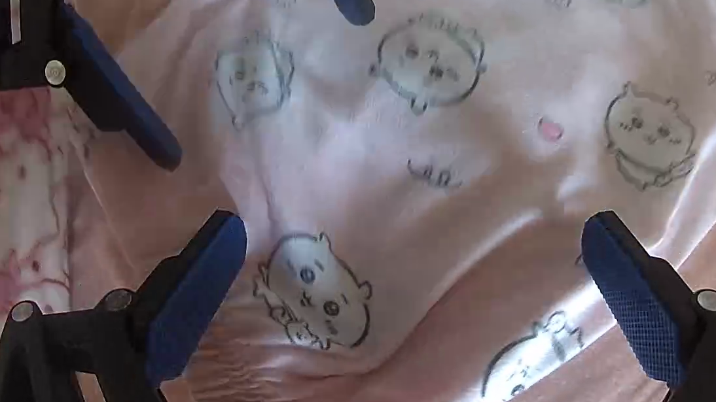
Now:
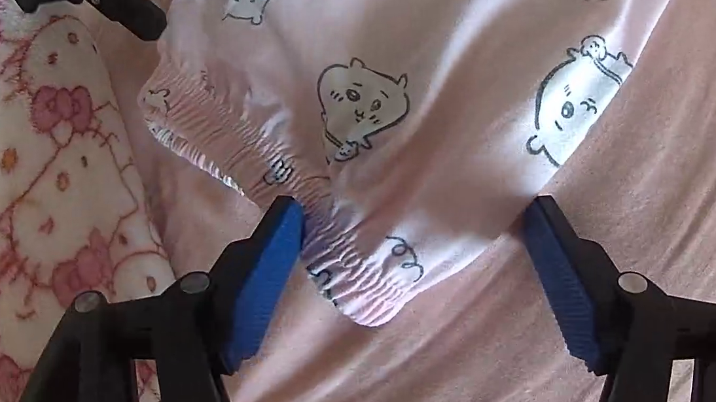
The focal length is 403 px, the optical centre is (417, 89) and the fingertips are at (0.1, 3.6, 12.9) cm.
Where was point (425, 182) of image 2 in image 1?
[361, 400]
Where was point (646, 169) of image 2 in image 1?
out of view
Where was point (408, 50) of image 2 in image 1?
[385, 261]
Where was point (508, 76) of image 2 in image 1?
[472, 330]
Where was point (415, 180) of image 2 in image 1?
[353, 394]
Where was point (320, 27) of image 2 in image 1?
[302, 177]
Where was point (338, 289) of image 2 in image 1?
out of view
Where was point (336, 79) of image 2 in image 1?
[299, 251]
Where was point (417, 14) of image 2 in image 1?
[407, 221]
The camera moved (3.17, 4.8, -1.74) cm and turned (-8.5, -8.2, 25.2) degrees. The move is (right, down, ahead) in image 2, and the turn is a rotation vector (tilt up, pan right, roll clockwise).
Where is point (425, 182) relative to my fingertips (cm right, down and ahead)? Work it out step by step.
Match in image 1: (361, 400)
Lens distortion: too large to triangulate
Depth by eye ≈ 11.9 cm
Right of the camera = (x − centre x) × depth ÷ focal length = (425 − 417) × 11.9 ÷ 403 = 0.2 cm
Down from the camera = (y − centre y) × depth ÷ focal length = (182 − 89) × 11.9 ÷ 403 = 2.7 cm
From the fingertips = (right, down, depth) − fingertips = (0.2, 2.7, 11.9) − (0.1, 3.6, 12.9) = (0.1, -0.9, -1.0) cm
If I closed now, would that point be between the fingertips? maybe
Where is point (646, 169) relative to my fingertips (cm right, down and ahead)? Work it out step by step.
Match in image 1: out of view, so can't triangulate
Depth by eye ≈ 11.6 cm
Right of the camera ≈ 7.6 cm
Down from the camera ≈ 2.7 cm
From the fingertips = (right, down, depth) − fingertips = (7.6, 2.7, 11.6) − (0.1, 3.6, 12.9) = (7.5, -0.9, -1.3) cm
If I closed now, would that point be between the fingertips? no
